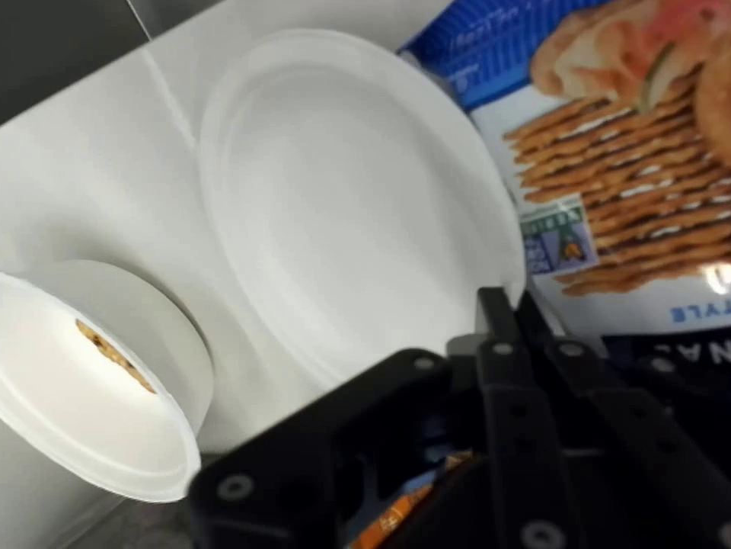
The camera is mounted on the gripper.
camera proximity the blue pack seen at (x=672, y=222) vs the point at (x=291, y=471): The point at (x=291, y=471)
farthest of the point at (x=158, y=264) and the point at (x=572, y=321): The point at (x=158, y=264)
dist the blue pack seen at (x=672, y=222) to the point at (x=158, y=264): 239 mm
